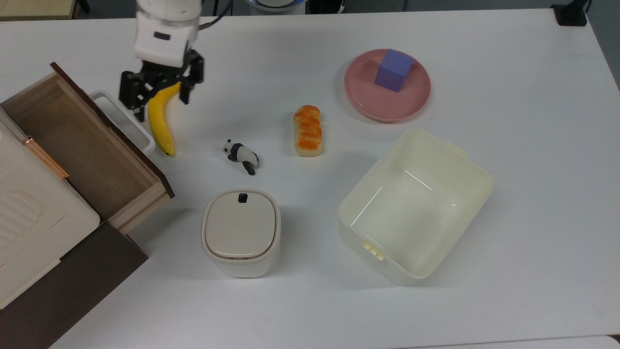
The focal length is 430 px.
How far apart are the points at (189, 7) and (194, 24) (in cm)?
2.9
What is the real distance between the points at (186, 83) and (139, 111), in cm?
9.1
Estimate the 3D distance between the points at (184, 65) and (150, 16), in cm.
10.0
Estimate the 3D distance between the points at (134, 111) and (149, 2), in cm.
20.9
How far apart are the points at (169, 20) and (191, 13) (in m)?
0.031
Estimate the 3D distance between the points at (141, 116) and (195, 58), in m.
0.133
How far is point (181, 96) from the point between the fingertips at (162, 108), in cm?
4.4
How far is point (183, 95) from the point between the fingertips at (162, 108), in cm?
4.6
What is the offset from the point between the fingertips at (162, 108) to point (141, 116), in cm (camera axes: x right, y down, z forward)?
-2.0, 1.9, -4.4
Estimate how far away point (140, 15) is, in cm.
58.8
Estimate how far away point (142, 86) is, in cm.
70.3
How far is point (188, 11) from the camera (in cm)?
59.1
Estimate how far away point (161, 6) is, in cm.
57.4
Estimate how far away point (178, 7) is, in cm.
58.0
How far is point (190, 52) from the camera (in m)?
0.670
